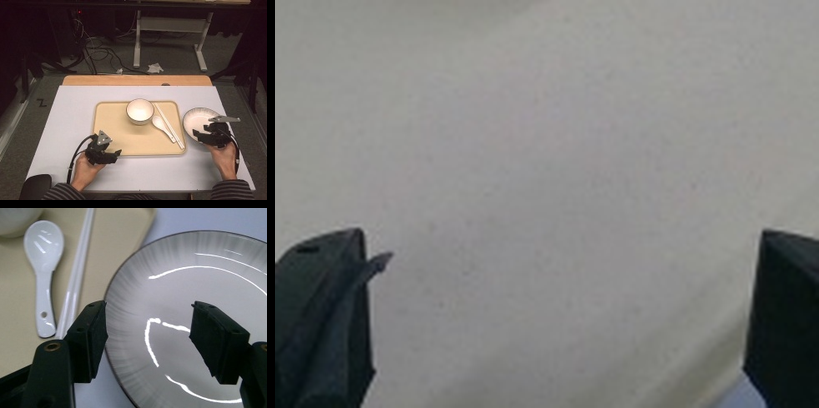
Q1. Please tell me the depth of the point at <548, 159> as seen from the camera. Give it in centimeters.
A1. 21.3 cm

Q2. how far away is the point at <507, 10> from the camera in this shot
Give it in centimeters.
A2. 24.4 cm

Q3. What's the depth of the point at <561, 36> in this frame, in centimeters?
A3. 23.9 cm

